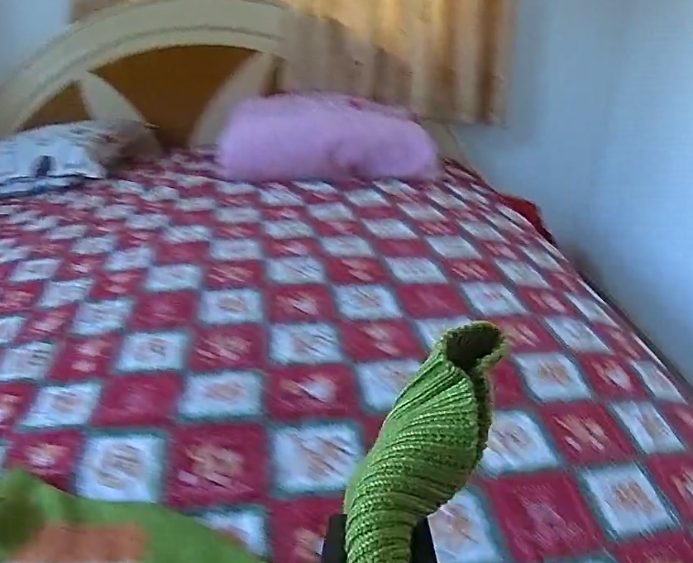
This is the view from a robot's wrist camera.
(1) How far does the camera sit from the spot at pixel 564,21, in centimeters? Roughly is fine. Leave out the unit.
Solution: 161
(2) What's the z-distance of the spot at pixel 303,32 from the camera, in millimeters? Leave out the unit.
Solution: 1490
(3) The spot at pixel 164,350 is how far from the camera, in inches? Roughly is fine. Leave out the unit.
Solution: 23
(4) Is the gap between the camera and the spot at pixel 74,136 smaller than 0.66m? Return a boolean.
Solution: False
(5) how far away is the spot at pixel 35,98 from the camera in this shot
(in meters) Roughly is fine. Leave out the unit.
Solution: 1.45
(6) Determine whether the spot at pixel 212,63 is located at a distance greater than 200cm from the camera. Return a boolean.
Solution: False
